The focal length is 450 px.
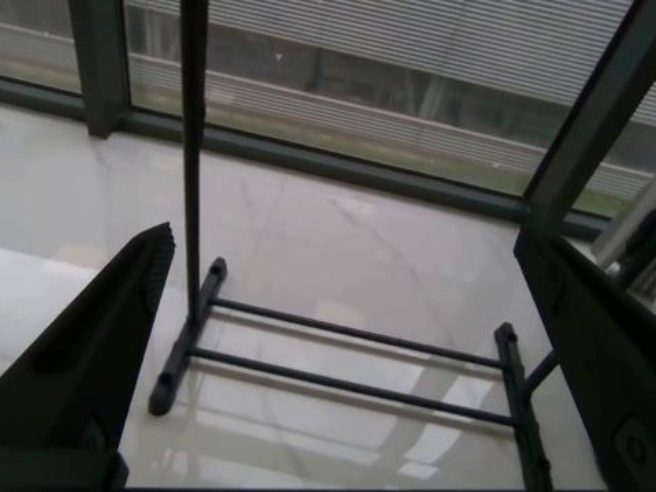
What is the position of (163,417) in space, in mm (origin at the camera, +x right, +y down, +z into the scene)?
(-308, 320, 816)

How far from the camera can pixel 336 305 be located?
3.687 feet

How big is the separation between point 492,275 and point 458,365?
39.1 centimetres

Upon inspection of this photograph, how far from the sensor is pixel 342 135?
1541 mm

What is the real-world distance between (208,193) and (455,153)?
32.67 inches

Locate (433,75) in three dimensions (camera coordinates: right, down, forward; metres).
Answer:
(0.319, -0.520, 1.391)

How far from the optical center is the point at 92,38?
1276 millimetres

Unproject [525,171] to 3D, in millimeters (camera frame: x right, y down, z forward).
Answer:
(664, -252, 1556)

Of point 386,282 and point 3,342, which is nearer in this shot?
point 3,342

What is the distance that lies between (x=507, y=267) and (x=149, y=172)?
113.7cm

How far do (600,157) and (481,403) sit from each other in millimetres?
834

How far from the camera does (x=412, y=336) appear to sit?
1100 millimetres

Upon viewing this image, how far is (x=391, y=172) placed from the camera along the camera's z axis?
1.56 meters

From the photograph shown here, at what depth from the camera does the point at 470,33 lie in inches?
51.50

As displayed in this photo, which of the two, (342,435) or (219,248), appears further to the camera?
(219,248)

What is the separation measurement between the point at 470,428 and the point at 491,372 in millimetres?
175

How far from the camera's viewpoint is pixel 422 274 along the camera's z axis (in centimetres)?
128.8

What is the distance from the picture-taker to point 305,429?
858 mm

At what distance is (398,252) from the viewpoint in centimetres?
133.6

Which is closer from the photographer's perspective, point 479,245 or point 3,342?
point 3,342

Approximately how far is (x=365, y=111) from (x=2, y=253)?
3.622 feet
